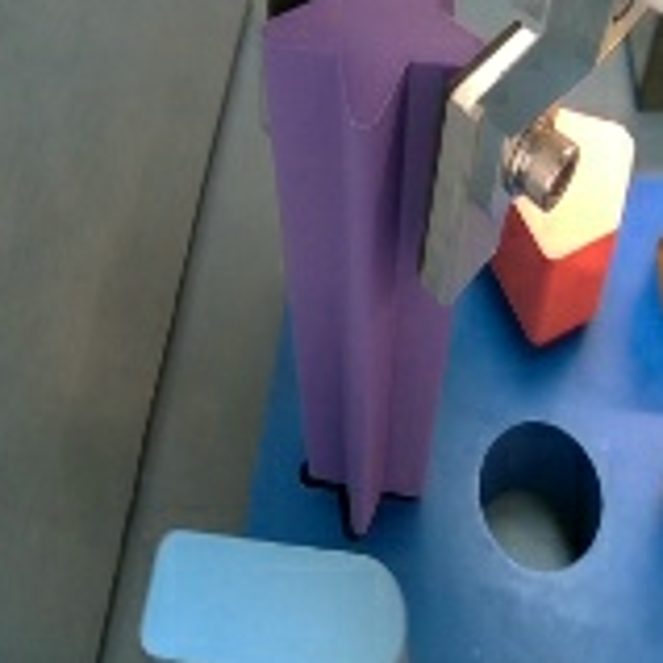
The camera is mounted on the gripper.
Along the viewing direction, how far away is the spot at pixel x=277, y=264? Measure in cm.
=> About 36.0 cm
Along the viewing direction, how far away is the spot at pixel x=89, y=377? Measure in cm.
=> About 30.5 cm
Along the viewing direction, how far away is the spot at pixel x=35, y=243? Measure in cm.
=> About 30.2 cm
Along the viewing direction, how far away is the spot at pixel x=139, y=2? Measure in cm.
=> About 38.1 cm
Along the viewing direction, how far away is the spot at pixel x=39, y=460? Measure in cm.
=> About 28.0 cm
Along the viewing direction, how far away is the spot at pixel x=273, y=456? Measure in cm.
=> About 25.7 cm
